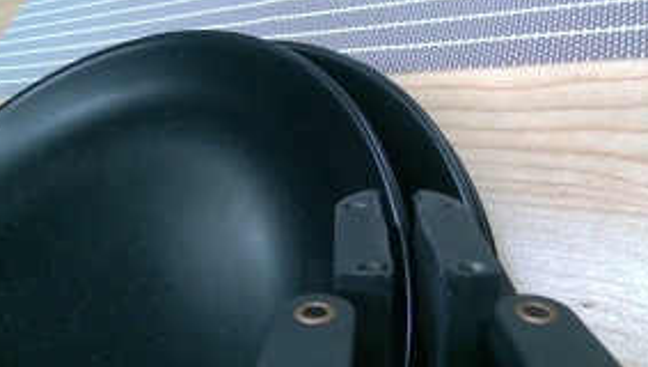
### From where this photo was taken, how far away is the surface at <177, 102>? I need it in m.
0.191 metres

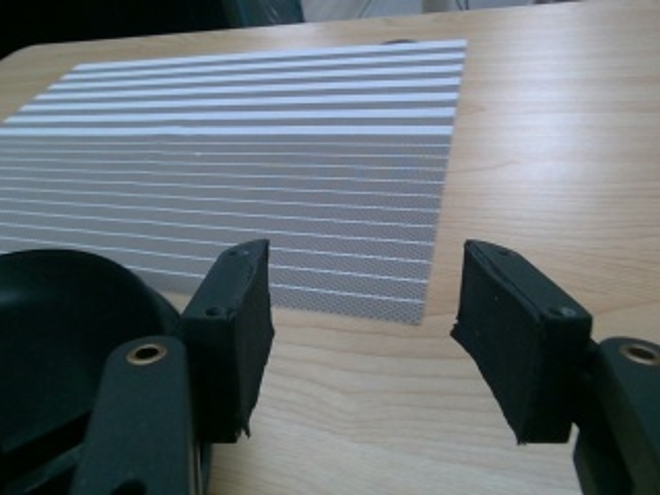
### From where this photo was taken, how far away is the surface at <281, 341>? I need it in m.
0.212 metres

